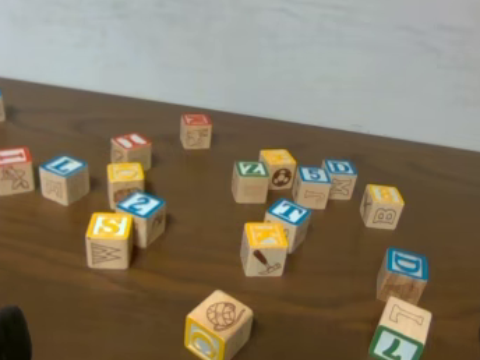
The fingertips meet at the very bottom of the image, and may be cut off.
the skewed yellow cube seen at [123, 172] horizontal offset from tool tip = 11.5 cm to the left.
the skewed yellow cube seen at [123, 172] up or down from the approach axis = Down.
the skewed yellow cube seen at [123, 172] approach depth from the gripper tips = 29.0 cm.
